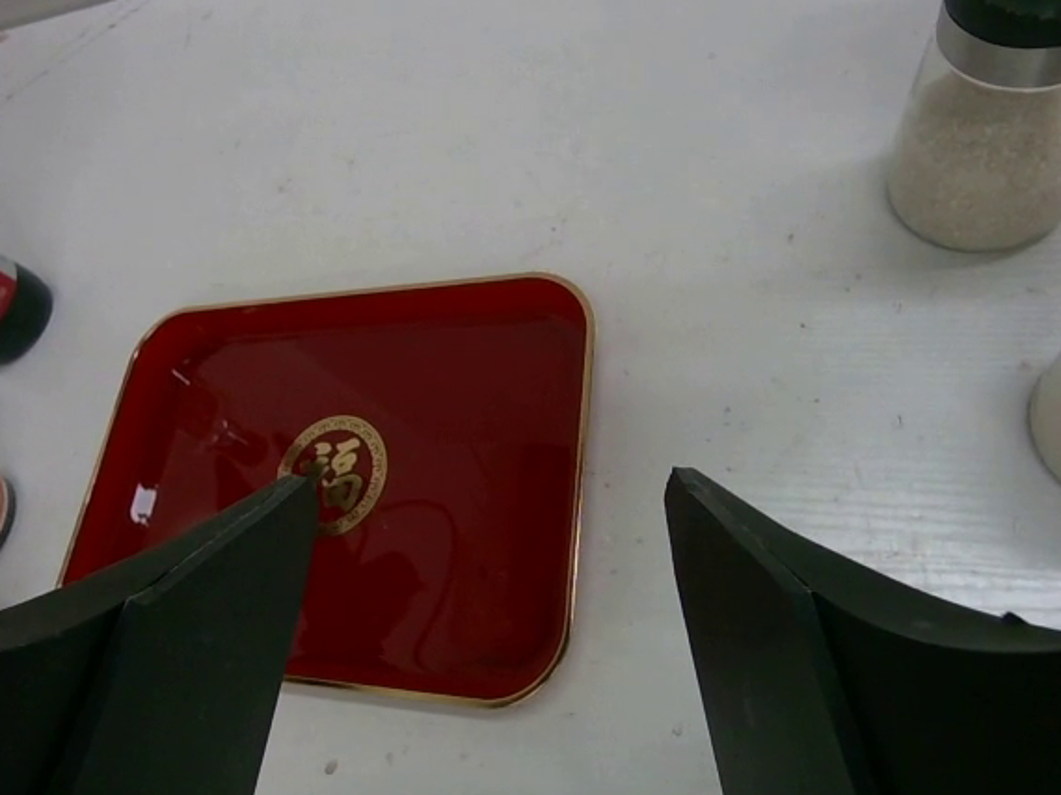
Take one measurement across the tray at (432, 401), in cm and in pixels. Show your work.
True size ≈ 16.7 cm
Opposite edges: (307, 679), (350, 294)
Apparent size = √((350 - 307)² + (679 - 294)²) = 387 px
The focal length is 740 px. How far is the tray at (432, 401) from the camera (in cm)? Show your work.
Distance = focal length · true size / apparent size = 740 · 16.7 / 387 = 31.9 cm
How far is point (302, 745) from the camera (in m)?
0.277
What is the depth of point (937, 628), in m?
0.068
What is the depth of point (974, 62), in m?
0.206
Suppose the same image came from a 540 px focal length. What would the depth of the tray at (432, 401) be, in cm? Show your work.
Distance = focal length · true size / apparent size = 540 · 16.7 / 387 = 23.3 cm
